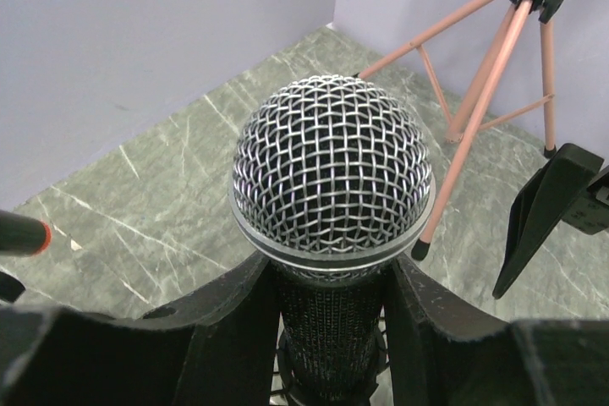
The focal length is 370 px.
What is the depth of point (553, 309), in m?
0.46
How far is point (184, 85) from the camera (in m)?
0.54
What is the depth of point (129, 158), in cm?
48.0
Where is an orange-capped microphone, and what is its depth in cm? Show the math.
Position in the image: (22, 233)
Edges: (22, 216), (22, 255)
Size in pixels = 255 - 216 = 39 px
Actual size: about 3.0 cm
Depth = focal length * actual size / size in pixels = 370 * 3.0 / 39 = 28.5 cm
